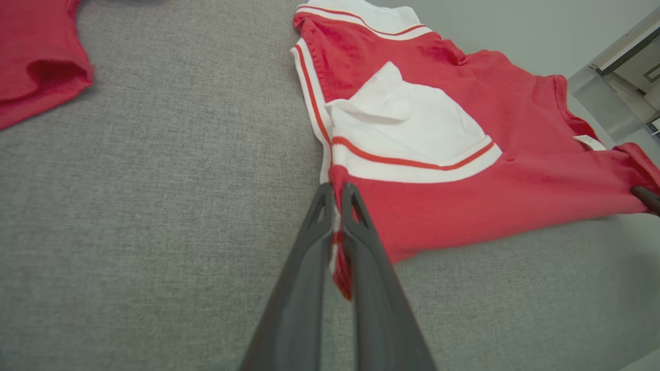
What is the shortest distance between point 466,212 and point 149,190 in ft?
0.60

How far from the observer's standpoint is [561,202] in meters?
0.21

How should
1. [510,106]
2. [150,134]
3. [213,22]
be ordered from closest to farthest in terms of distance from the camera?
[150,134] < [213,22] < [510,106]

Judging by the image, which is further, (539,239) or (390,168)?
(539,239)

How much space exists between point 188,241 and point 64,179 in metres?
0.06

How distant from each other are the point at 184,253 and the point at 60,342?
0.170 feet

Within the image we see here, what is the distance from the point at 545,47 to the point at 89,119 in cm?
118.1

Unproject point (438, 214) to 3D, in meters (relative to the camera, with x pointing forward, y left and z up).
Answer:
(0.156, -0.067, -0.023)

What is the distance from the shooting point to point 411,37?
275 mm

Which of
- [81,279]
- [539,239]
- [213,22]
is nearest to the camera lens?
[81,279]

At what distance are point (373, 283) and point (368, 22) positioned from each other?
10.74 inches

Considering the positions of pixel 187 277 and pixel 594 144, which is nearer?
pixel 187 277

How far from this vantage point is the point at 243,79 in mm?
167

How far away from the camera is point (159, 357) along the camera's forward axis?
9.6cm

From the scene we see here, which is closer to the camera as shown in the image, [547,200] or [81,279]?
[81,279]

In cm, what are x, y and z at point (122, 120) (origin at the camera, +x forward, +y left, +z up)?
(12.7, 10.7, 2.9)

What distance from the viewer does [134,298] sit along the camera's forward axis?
0.328ft

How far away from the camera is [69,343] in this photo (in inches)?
3.44

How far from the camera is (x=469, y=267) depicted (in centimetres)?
16.8

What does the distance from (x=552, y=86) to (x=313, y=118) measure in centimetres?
39.7

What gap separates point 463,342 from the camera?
146 mm

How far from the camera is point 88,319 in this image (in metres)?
0.09

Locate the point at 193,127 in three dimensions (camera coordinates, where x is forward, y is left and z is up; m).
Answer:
(0.139, 0.076, 0.028)
